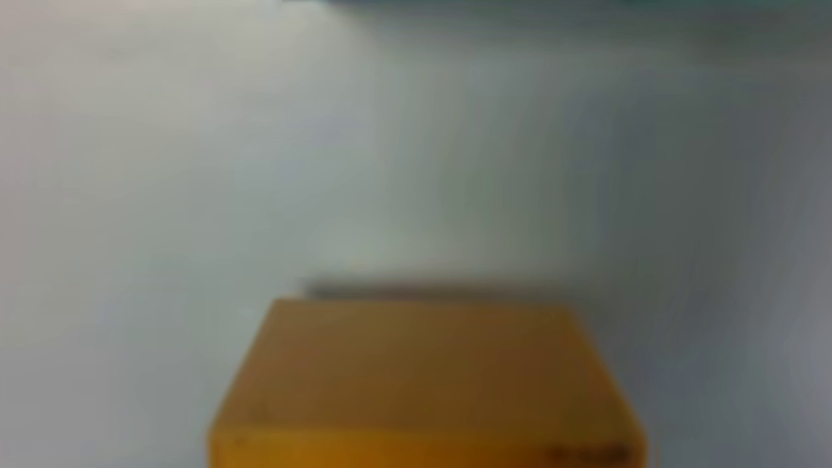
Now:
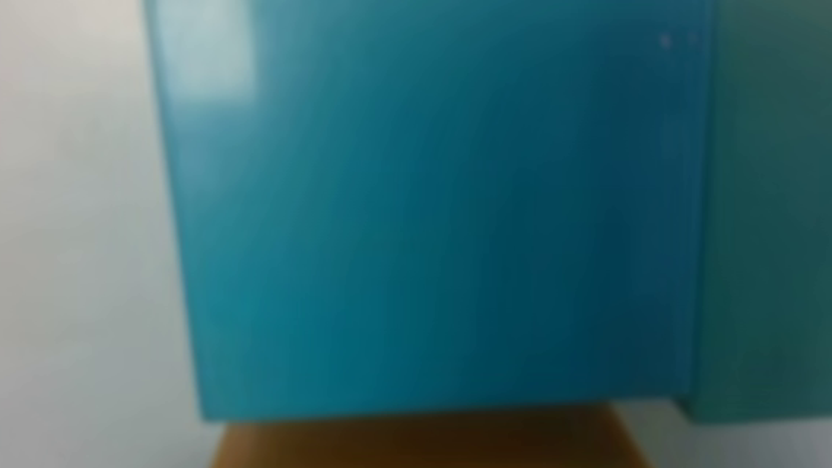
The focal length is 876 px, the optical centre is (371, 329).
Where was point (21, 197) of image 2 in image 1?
out of view
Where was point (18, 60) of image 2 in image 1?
out of view
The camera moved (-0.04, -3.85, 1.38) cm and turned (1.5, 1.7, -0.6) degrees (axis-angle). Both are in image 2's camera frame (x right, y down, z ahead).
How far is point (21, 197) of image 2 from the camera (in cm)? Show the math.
Match in image 1: out of view, so can't triangulate
Depth by eye ≈ 10.2 cm
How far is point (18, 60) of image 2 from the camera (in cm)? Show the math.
Match in image 1: out of view, so can't triangulate
Depth by eye ≈ 9.8 cm
